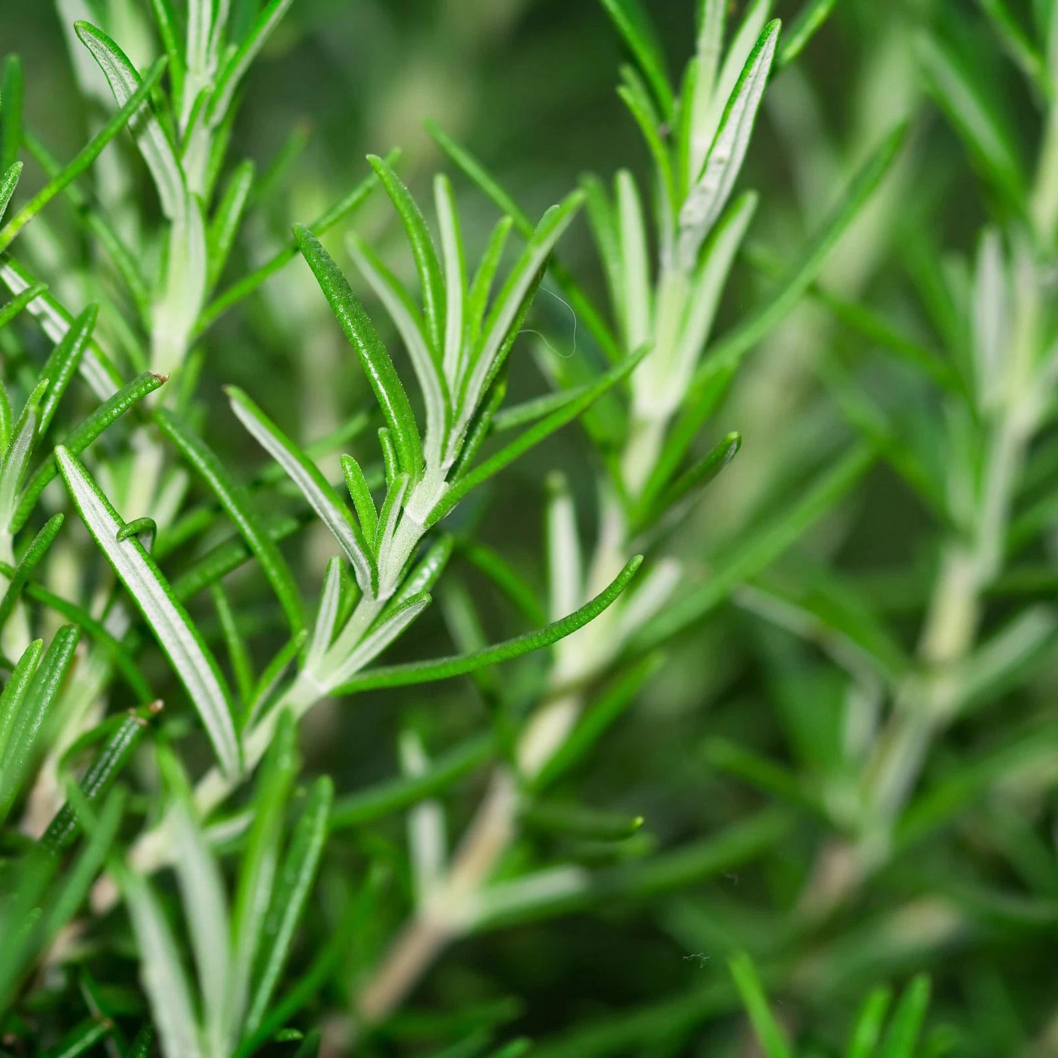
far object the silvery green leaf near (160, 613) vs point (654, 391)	point (654, 391)
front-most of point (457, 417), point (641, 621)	point (457, 417)
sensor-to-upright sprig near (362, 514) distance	13 cm
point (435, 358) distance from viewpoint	13 cm
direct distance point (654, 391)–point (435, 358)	3 cm
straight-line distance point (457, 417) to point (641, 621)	4 cm
